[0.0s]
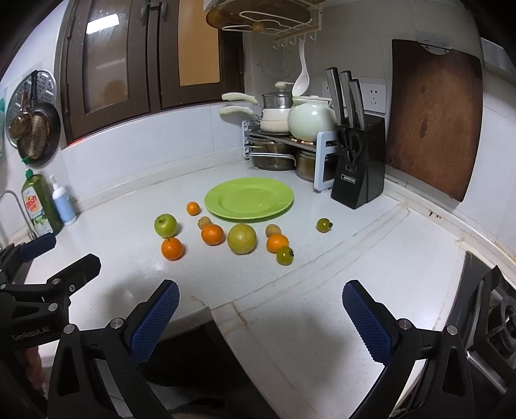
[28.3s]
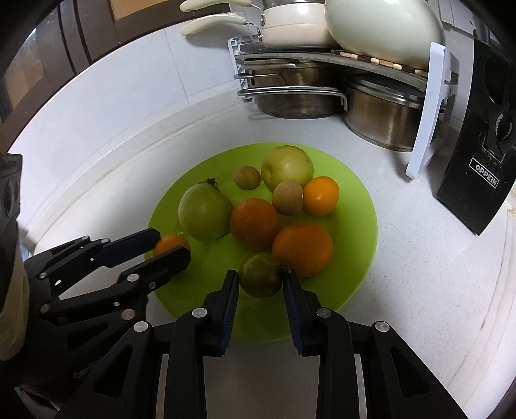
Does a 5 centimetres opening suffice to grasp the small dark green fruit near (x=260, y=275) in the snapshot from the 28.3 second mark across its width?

yep

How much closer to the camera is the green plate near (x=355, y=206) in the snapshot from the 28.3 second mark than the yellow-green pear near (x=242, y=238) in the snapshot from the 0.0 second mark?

15.8 centimetres

